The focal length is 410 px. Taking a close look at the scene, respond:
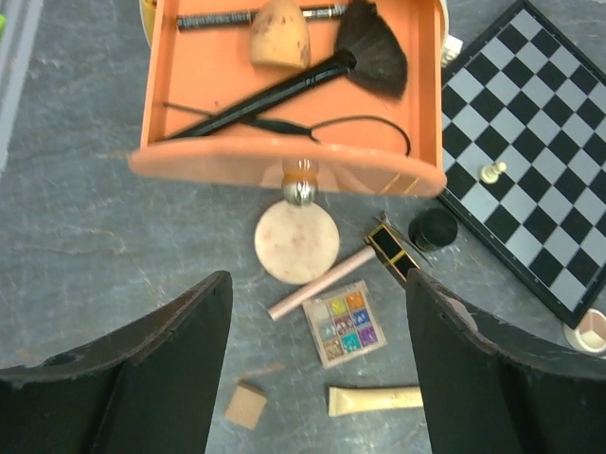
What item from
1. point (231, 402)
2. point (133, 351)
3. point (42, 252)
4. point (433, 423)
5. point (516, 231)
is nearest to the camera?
point (133, 351)

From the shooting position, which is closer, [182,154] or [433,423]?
[433,423]

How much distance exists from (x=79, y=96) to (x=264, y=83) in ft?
0.876

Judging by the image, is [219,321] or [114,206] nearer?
[219,321]

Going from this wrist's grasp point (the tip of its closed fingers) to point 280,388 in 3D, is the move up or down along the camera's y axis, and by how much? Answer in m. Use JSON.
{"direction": "down", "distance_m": 0.141}

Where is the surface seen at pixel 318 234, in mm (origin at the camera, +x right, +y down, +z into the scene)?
(17, 7, 432)

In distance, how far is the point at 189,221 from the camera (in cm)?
42.9

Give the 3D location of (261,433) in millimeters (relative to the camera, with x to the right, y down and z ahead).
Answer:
(-39, 199, 393)

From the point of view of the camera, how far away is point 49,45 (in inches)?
17.72

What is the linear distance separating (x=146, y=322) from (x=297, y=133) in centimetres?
20.8

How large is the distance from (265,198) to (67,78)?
0.807ft

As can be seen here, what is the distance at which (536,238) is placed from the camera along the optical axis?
18.09 inches

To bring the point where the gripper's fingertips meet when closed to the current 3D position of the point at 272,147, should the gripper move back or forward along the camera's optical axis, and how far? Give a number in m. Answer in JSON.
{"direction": "forward", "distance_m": 0.063}

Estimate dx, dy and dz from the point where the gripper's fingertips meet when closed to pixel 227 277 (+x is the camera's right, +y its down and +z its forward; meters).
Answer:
(-0.031, -0.001, -0.005)

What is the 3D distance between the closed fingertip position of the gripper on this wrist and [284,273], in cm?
27.1

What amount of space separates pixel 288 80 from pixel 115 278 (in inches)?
10.32

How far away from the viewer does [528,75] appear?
1.679ft

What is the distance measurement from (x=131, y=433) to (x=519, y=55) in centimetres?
60.2

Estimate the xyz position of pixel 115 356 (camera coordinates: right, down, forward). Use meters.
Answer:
(-0.034, 0.024, 0.077)

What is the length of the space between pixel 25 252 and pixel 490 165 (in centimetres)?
49.5

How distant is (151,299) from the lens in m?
0.407

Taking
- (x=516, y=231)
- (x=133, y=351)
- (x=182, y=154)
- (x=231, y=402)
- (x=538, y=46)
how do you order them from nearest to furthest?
(x=133, y=351), (x=182, y=154), (x=231, y=402), (x=516, y=231), (x=538, y=46)

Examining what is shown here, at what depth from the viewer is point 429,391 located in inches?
4.49

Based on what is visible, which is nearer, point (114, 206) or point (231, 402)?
point (231, 402)

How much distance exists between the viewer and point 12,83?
1.447 feet

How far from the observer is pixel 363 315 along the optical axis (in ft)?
1.393

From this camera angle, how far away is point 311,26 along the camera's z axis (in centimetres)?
29.3
